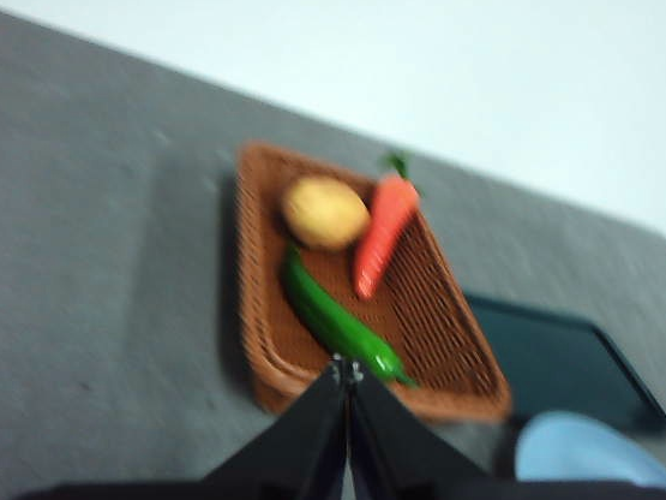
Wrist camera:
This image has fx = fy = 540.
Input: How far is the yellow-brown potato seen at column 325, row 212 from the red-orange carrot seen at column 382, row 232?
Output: Approx. 6.3 cm.
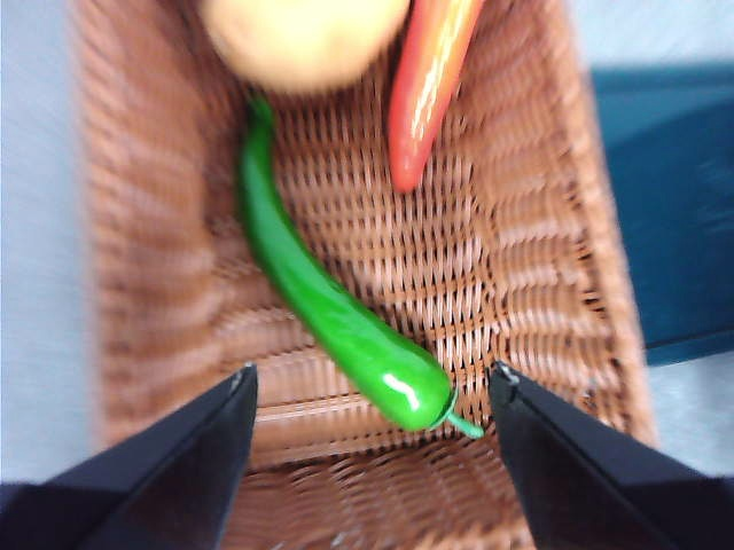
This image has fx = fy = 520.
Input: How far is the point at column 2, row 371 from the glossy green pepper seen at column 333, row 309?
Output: Approx. 15.2 cm.
